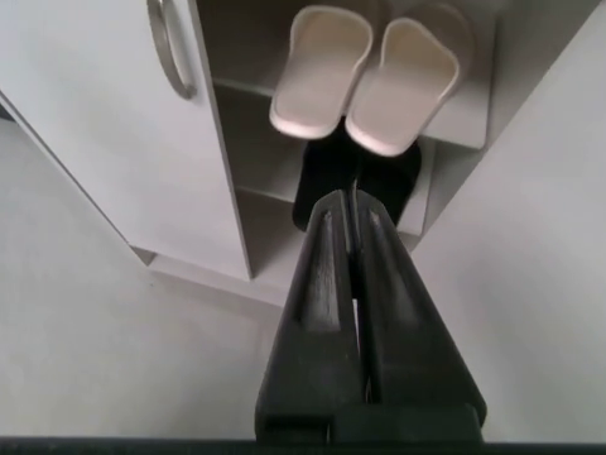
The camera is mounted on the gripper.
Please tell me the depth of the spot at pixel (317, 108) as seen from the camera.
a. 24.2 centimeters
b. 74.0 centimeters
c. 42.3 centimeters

c.

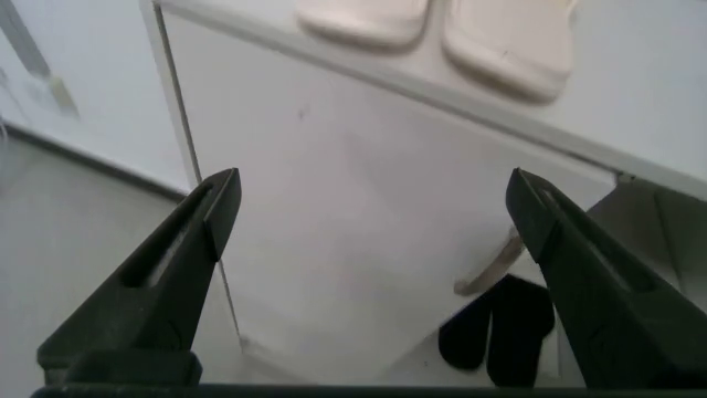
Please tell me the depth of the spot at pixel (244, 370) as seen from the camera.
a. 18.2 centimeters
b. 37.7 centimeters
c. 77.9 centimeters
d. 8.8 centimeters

c.

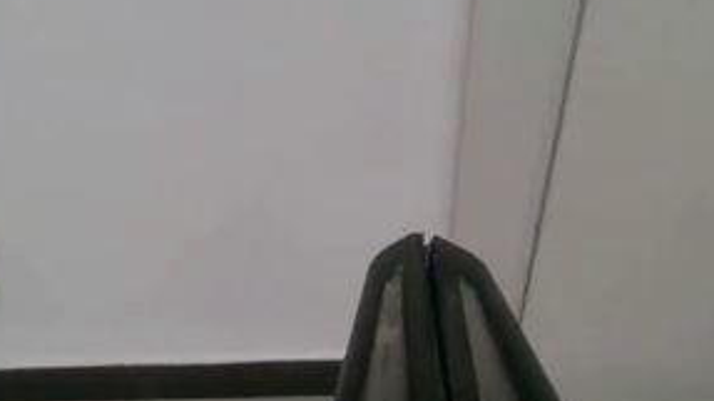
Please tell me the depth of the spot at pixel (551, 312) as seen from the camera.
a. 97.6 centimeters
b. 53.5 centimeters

b.

